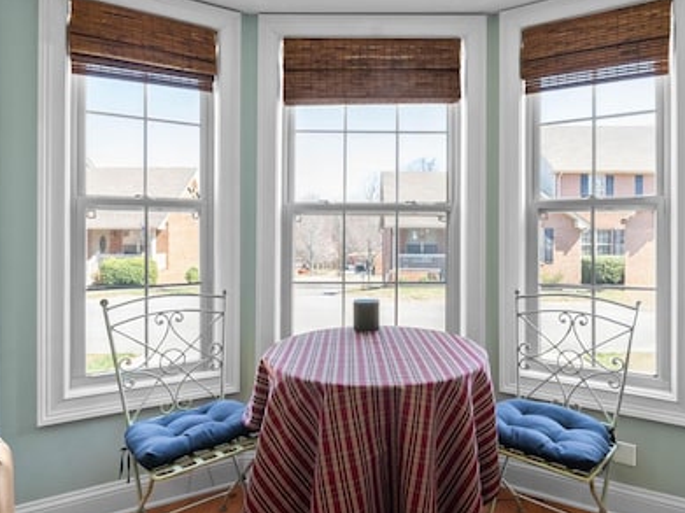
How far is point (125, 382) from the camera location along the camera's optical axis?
2548 millimetres

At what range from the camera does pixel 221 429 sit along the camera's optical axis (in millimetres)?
2019

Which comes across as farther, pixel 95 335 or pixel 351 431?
pixel 95 335

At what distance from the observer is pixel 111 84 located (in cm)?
248

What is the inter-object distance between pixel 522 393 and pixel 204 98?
2.24m

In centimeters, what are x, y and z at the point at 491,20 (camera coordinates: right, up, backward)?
(79, 125, -260)

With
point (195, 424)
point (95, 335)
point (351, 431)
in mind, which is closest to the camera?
point (351, 431)

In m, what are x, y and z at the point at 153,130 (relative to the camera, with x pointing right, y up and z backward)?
(-0.94, 0.64, -2.58)

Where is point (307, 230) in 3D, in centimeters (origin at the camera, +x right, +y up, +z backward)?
(-19, 15, -281)

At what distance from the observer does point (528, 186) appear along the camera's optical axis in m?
2.61

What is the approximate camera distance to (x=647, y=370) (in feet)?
7.83

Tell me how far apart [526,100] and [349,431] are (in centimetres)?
196

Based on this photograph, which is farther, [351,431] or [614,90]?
[614,90]

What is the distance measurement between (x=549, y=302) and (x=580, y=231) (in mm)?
390

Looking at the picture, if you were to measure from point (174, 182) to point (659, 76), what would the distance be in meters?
2.39

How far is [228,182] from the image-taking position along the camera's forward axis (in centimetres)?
265

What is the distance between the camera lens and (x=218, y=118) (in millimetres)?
2646

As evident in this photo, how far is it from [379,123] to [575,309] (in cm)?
140

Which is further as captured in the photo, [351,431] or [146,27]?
[146,27]

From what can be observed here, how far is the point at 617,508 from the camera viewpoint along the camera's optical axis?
7.77ft

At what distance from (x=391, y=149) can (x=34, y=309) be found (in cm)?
185

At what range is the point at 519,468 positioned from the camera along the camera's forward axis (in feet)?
8.57

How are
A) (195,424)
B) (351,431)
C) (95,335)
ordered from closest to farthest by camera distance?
(351,431)
(195,424)
(95,335)
